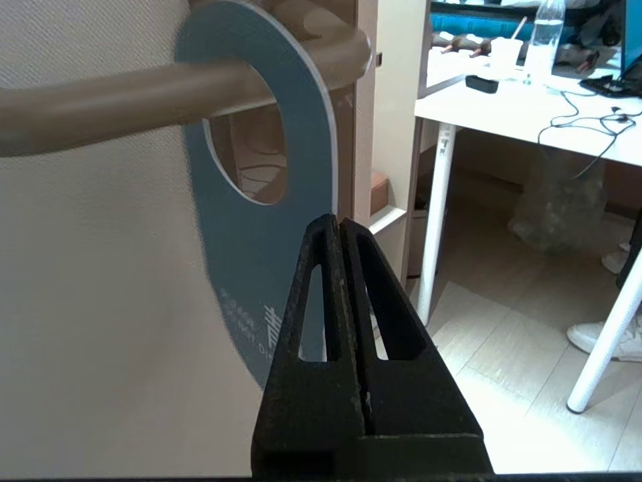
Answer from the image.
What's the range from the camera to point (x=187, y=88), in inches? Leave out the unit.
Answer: 4.8
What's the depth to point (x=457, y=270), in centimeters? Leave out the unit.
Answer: 166.5
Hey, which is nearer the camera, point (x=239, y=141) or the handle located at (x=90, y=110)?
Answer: handle located at (x=90, y=110)
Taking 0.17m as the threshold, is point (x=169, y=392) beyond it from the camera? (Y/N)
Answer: Y
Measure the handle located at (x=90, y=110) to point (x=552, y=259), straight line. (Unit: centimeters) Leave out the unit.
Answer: 185.6
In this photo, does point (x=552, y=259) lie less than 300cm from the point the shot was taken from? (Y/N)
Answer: Y
